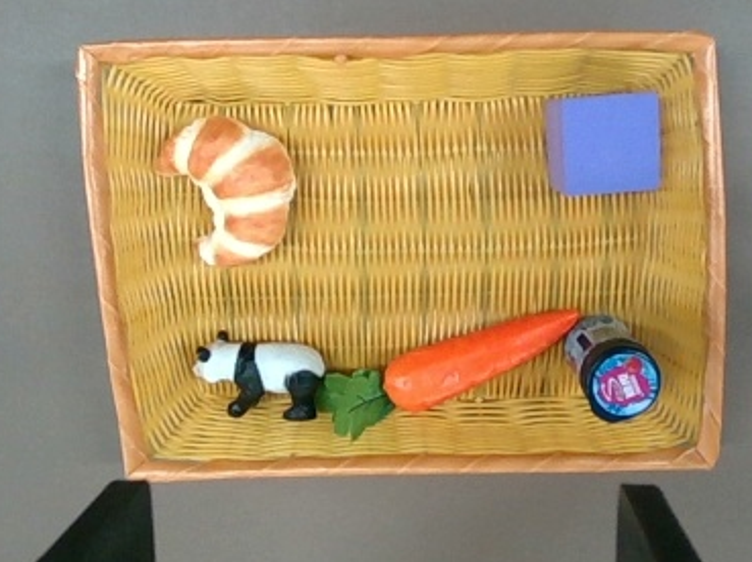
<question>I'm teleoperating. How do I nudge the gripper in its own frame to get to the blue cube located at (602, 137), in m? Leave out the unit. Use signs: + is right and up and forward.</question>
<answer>[0.113, 0.092, 0.331]</answer>
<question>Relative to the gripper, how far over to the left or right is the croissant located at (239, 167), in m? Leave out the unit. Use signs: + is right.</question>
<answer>-0.113</answer>
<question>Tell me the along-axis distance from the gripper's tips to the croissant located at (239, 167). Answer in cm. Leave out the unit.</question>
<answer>34.1</answer>
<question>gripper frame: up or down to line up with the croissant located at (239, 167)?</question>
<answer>up</answer>
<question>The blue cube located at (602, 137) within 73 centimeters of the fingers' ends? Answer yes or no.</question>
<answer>Yes.</answer>
